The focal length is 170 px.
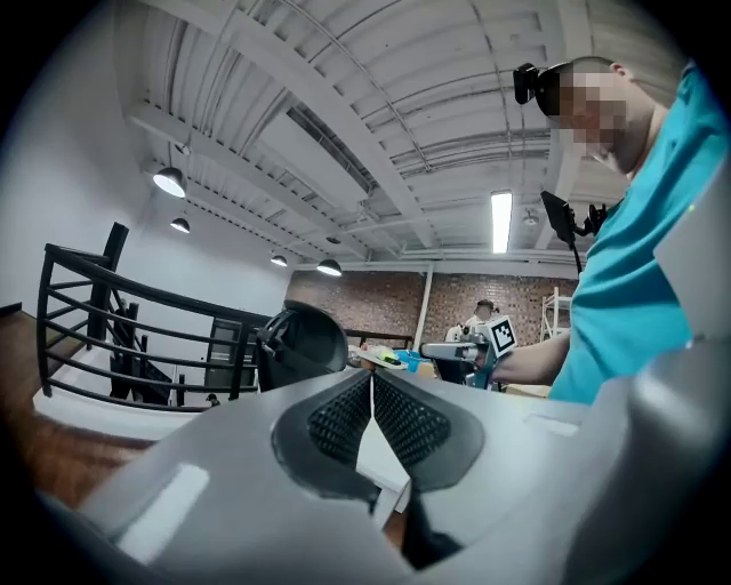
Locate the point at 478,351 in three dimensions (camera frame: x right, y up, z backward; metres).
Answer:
(0.236, -0.143, -0.323)

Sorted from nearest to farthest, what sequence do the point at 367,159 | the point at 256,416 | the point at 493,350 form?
1. the point at 256,416
2. the point at 493,350
3. the point at 367,159

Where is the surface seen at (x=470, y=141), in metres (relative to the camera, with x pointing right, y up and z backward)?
(1.171, 1.675, -1.471)

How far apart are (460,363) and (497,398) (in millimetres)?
312

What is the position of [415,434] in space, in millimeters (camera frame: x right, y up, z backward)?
(22, -72, -66)

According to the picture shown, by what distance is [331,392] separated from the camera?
2.93 inches

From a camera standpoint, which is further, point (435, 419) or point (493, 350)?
point (493, 350)

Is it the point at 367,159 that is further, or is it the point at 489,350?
the point at 367,159

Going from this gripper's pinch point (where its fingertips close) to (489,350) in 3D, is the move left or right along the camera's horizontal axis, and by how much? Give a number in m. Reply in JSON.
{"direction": "right", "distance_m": 0.251}

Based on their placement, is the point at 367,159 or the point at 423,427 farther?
the point at 367,159

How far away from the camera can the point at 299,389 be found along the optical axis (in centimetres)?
7.5

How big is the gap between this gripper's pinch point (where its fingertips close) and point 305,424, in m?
0.066

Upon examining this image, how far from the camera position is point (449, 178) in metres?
2.041

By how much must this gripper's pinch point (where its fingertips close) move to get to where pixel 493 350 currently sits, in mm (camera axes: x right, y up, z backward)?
(262, -87, -202)

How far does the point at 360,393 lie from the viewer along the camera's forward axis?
8.9cm

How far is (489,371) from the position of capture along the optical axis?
30.7 cm

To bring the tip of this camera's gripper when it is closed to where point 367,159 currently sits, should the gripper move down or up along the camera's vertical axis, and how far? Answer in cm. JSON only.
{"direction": "up", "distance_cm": 167.7}

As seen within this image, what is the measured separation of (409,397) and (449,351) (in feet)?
0.979

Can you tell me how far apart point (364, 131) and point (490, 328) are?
2.293 m

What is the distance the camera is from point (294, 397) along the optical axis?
6.8 cm

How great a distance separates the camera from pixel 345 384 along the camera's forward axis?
8.3 cm

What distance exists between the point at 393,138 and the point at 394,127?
15.3 cm

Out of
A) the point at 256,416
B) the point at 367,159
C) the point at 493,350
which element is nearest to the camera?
the point at 256,416

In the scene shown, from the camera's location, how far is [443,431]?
0.175ft

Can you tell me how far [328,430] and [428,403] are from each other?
47 mm

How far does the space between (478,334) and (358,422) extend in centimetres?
36.7

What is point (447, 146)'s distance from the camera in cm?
164.3
